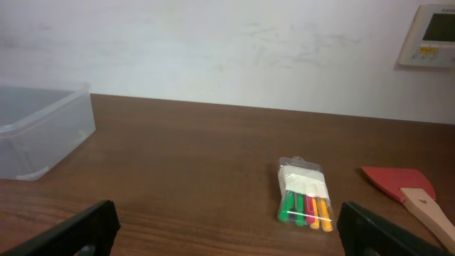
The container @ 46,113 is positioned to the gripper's left.
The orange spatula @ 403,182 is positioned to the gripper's right.
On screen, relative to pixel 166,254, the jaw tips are higher.
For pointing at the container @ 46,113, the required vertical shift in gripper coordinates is down.
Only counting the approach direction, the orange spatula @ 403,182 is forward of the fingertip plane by 0.223 m.
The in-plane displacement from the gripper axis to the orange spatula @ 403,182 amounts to 0.280 m right and 0.158 m down.
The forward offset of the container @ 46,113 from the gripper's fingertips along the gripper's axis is 0.240 m.
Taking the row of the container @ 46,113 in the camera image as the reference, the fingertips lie below it.
